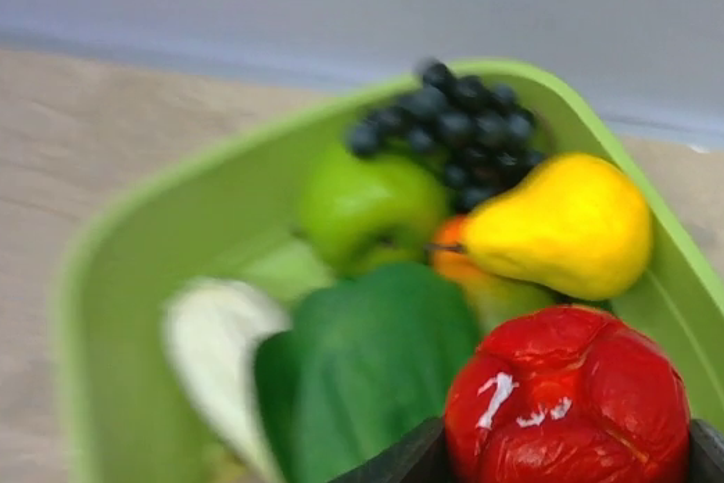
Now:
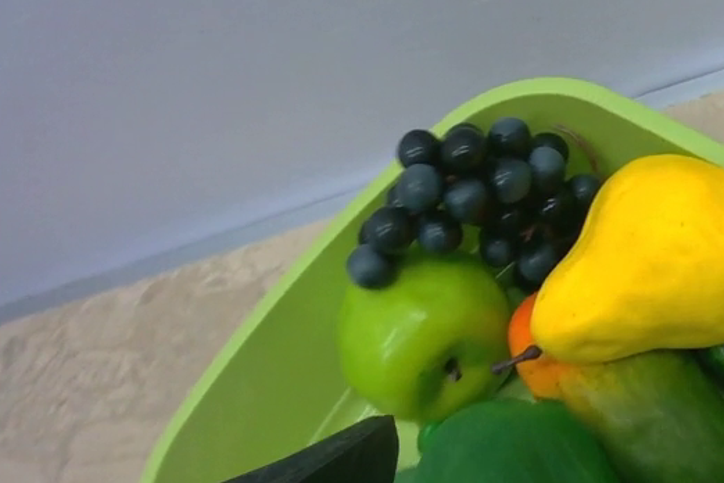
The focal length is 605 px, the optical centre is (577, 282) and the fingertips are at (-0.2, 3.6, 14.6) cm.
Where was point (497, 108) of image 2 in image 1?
[502, 77]
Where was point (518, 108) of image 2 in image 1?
[515, 83]
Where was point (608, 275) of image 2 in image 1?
[533, 216]
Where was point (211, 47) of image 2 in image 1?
out of view
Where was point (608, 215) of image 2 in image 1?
[548, 176]
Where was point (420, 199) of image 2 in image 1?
[426, 112]
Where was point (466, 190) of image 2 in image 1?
[457, 121]
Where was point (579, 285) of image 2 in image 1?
[511, 214]
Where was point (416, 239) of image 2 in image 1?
[406, 137]
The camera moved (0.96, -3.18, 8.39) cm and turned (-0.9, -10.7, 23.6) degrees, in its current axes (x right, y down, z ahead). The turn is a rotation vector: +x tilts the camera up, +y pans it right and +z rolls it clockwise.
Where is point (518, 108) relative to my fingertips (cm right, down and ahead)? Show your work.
Match in image 1: (515, 83)
Lens distortion: small
Corrected for the turn = (515, 83) rotated by (0.9, 10.7, -23.6) degrees = (549, 94)
Disparity in x = 549 − 518 = 31 px
Pixels from centre = 549 − 577 = -28 px
Depth = (focal length × move right − pixels from centre × move ahead) ÷ disparity = (605 × 0.96 − (-28) × 8.39) ÷ 31 = (580.8 − (-234.92)) ÷ 31 = 815.72 ÷ 31 = 26.3 cm
Right of the camera = (x − centre x) × depth ÷ focal length = (518 − 577) × 26.3 ÷ 605 = -2.6 cm
Down from the camera = (y − centre y) × depth ÷ focal length = (108 − 282) × 26.3 ÷ 605 = -7.6 cm
From the fingertips = (right, down, depth) − fingertips = (-2.6, -7.6, 26.3) − (-0.2, 3.6, 14.6) = (-2.4, -11.2, 11.7) cm
Between the fingers? no
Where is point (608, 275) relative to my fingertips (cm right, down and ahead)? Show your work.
Match in image 1: (533, 216)
Lens distortion: small
Corrected for the turn = (533, 216) rotated by (0.9, 10.7, -23.6) degrees = (618, 207)
Disparity in y = 207 − 275 = -68 px
Pixels from centre = 207 − 282 = -75 px
Depth = (focal length × move down − pixels from centre × move ahead) ÷ disparity = (605 × (-3.18) − (-75) × 8.39) ÷ (-68) = (-1923.9 − (-629.25)) ÷ (-68) = -1294.65 ÷ (-68) = 19.0 cm
Right of the camera = (x − centre x) × depth ÷ focal length = (608 − 577) × 19.0 ÷ 605 = 1.0 cm
Down from the camera = (y − centre y) × depth ÷ focal length = (275 − 282) × 19.0 ÷ 605 = -0.2 cm
From the fingertips = (right, down, depth) − fingertips = (1.0, -0.2, 19.0) − (-0.2, 3.6, 14.6) = (1.2, -3.8, 4.4) cm
Between the fingers? no
